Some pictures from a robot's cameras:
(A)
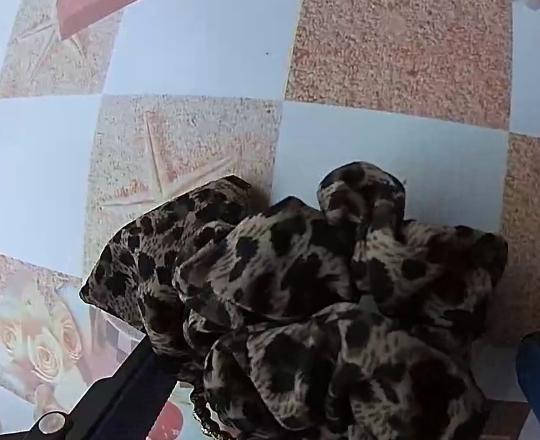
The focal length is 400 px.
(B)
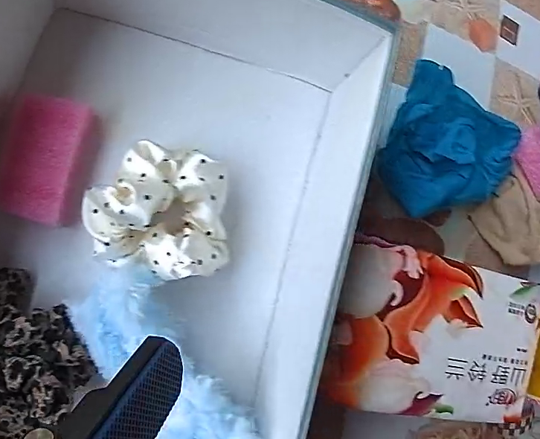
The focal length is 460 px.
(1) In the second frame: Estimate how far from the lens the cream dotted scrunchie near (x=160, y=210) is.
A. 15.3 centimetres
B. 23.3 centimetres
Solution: B.
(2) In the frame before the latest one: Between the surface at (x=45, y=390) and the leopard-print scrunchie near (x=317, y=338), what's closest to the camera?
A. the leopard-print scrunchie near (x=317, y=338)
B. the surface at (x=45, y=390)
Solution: A.
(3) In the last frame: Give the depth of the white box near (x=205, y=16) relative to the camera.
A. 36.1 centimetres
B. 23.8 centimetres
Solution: B.
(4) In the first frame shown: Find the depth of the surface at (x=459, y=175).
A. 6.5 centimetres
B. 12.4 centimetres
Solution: B.
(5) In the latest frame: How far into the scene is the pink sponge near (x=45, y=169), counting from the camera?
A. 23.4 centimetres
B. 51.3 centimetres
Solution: A.
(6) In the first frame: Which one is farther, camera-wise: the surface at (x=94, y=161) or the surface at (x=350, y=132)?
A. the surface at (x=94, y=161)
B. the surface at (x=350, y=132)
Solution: A.
